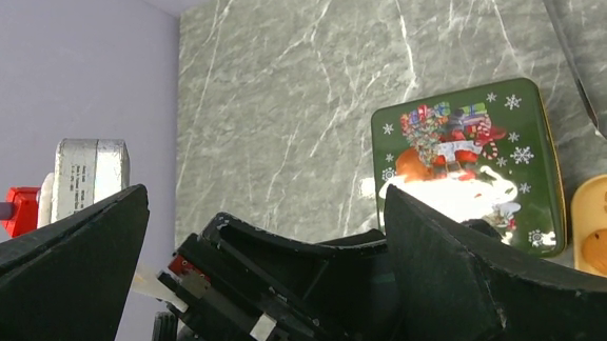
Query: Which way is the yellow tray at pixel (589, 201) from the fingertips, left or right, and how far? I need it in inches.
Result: right by 11.9
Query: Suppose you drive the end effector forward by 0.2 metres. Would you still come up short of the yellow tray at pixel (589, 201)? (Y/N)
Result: N
